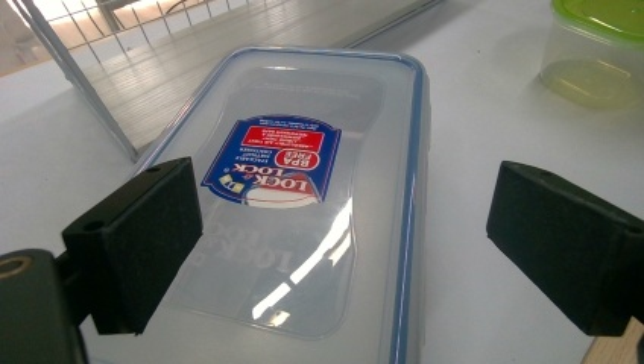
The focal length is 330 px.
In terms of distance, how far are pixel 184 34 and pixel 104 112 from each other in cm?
17.4

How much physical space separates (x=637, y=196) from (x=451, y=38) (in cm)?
21.6

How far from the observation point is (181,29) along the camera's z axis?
35.7 centimetres

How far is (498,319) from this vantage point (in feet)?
0.523

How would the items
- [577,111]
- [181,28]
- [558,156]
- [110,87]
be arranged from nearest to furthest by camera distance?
[558,156]
[577,111]
[110,87]
[181,28]

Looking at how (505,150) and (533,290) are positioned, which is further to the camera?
(505,150)

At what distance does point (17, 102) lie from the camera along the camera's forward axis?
12.03 inches

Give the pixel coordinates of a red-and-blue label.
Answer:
(304, 197)

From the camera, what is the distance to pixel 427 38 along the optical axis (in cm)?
34.0

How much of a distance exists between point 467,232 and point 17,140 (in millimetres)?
351

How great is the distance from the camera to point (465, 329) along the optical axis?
157mm

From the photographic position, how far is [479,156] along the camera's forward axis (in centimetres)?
23.0

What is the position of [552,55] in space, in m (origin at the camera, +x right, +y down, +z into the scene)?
(0.201, -0.111, 0.285)

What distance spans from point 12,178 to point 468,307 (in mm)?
318

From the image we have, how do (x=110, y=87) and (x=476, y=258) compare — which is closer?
(x=476, y=258)

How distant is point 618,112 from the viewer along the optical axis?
0.828 ft

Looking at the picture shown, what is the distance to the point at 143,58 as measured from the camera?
31.8cm

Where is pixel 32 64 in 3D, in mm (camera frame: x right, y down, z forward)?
(-309, -126, 350)
